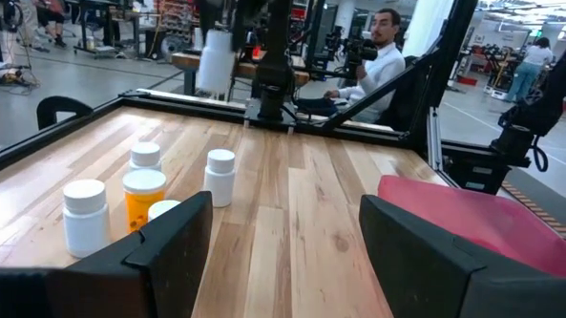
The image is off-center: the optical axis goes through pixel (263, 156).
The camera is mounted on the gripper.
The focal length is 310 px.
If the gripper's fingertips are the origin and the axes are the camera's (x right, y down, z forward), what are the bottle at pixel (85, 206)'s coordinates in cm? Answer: [-17.6, 2.8, 17.7]
